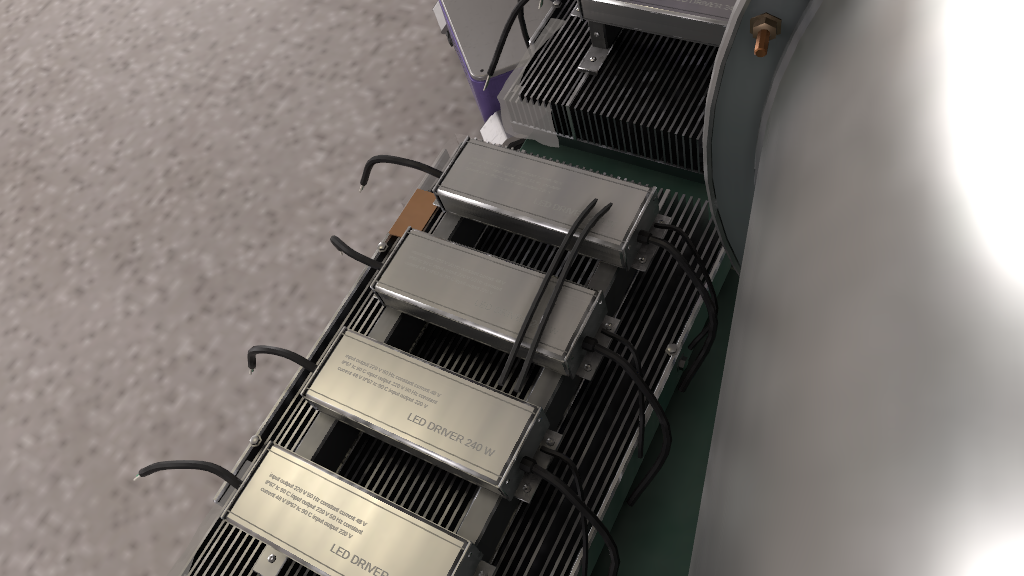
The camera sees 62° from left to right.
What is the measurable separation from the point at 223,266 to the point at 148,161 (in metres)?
0.49

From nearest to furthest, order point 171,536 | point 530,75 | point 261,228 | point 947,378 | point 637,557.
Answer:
point 947,378 → point 637,557 → point 530,75 → point 171,536 → point 261,228

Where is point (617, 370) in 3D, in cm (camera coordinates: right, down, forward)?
(10.1, 7.9, 81.4)

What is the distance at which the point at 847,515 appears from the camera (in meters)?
0.21

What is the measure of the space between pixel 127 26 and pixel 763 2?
276.5 centimetres

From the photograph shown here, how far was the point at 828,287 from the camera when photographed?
10.45 inches

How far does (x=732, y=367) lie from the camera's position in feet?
1.14

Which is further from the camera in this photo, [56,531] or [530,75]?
[56,531]

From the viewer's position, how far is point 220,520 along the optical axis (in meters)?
0.84

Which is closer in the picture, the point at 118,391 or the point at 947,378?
the point at 947,378

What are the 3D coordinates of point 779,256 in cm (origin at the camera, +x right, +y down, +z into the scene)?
(10.0, -1.2, 31.9)

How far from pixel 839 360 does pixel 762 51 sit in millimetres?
196

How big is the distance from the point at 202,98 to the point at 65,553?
128.5 centimetres

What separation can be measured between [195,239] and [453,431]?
165.5cm

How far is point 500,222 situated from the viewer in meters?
0.84

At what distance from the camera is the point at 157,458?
1852 mm

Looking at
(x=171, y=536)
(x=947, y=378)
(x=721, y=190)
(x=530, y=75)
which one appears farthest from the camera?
(x=171, y=536)

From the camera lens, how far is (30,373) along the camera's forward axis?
2.05 m

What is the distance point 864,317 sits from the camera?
0.24 metres

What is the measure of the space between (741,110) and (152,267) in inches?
78.07

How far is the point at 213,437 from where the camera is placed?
1849 mm

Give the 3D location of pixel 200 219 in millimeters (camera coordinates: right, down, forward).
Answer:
(-805, -177, 2196)

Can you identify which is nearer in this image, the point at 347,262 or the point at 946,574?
the point at 946,574
